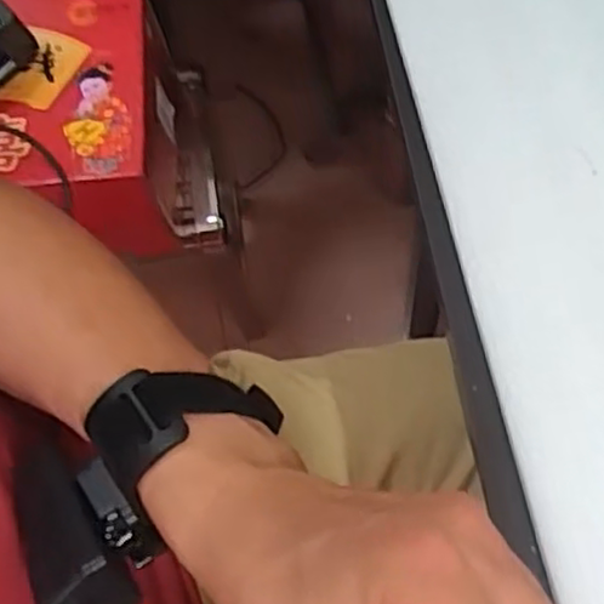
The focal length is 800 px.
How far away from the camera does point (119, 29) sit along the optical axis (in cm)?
77.4

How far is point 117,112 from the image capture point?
745mm

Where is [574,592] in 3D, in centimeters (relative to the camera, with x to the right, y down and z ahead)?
(10.1, 10.9, 27.8)

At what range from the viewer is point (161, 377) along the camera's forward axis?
29.3 cm

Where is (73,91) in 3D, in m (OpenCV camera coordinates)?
(-0.193, -0.178, 0.753)

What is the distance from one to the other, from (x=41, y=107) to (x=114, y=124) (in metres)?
0.07

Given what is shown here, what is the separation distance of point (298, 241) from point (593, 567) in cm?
95.8

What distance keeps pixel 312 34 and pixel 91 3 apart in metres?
0.54

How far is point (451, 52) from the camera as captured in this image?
0.38 meters

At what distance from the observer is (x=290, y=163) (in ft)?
3.99

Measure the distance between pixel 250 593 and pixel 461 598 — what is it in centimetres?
6.7

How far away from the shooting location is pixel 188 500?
264 mm

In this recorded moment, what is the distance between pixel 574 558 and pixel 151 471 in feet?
0.52

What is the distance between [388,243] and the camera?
112.2 cm

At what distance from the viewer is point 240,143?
123.6 cm

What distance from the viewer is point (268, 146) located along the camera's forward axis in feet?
4.04

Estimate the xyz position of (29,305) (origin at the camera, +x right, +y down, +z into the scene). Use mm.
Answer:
(-104, 3, 332)
